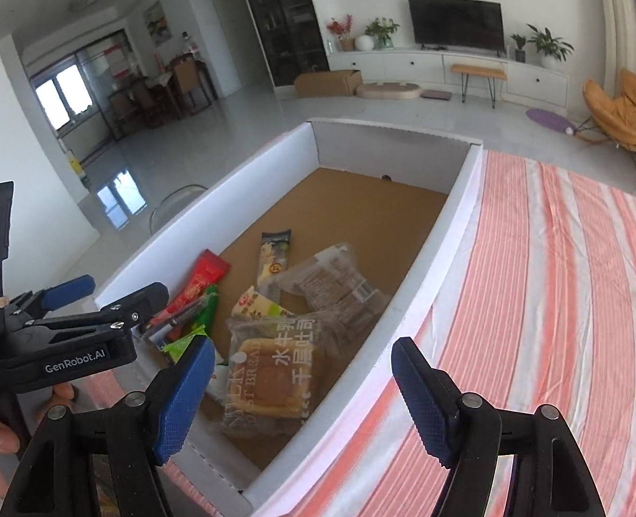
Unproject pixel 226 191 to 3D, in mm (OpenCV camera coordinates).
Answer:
(-138, -103, 426)

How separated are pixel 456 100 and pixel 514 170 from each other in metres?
2.145

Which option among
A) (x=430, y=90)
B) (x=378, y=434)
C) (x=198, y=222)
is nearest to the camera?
(x=378, y=434)

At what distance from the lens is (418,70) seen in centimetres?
217.7

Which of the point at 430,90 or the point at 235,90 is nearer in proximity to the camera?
the point at 430,90

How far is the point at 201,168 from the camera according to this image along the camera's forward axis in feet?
6.765

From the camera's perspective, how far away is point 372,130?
1.444 feet

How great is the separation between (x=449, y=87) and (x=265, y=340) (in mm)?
2768

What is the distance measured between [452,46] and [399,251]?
8.882 ft

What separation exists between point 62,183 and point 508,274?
2121 millimetres

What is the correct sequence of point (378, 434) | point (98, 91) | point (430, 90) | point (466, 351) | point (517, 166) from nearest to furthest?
point (378, 434) → point (466, 351) → point (517, 166) → point (430, 90) → point (98, 91)

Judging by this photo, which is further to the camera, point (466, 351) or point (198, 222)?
point (198, 222)

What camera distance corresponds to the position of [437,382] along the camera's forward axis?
8.5 centimetres

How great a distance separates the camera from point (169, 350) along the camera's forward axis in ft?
0.997

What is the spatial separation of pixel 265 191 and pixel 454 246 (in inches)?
12.53

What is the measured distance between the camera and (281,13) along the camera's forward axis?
2318 mm

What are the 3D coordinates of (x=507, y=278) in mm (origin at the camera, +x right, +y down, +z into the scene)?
(228, 23, 300)

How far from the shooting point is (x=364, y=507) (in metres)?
0.176

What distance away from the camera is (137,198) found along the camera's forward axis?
79.55 inches

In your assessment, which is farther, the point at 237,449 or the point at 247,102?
the point at 247,102

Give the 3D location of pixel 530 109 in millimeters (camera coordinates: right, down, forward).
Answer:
(1866, -1282, 1807)

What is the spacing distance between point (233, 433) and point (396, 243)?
1.007 feet

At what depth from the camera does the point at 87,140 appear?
324.7cm
